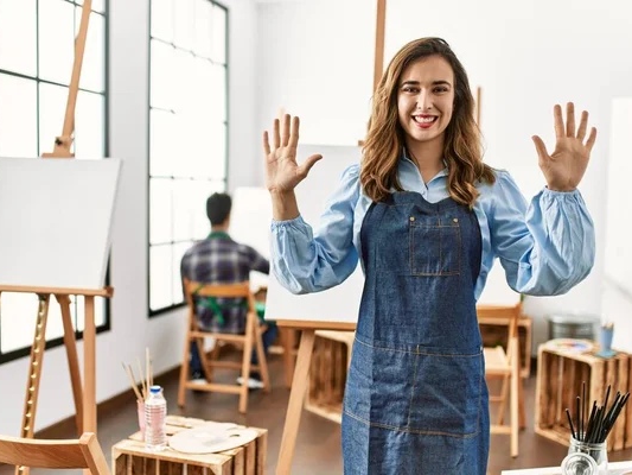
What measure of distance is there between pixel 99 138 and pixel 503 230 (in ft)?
10.2

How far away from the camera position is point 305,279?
1625 mm

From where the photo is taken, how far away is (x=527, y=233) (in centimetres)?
162

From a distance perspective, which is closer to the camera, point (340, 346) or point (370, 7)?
point (340, 346)

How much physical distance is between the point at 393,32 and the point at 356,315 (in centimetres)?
389

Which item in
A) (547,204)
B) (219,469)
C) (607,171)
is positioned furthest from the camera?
(607,171)

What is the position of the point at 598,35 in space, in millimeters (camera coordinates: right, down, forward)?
(2067, -1481, 5352)

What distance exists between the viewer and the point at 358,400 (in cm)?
168

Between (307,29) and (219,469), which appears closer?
(219,469)

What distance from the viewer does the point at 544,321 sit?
560 centimetres

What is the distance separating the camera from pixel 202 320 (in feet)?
14.8

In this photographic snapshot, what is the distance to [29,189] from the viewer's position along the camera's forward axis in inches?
115

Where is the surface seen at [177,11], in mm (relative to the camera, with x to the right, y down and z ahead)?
(-966, -1573, 5103)

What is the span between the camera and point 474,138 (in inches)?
66.5

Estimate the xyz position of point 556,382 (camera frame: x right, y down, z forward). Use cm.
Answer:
(131, 79, 399)

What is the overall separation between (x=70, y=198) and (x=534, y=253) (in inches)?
78.1

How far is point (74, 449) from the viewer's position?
1.45 meters

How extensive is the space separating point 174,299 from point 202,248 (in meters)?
0.89

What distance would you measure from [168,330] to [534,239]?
3794mm

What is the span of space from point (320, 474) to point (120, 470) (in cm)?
115

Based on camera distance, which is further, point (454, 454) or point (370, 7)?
point (370, 7)

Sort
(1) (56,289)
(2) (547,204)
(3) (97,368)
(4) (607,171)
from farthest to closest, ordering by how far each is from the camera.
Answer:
1. (4) (607,171)
2. (3) (97,368)
3. (1) (56,289)
4. (2) (547,204)

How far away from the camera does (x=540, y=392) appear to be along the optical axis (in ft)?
13.1
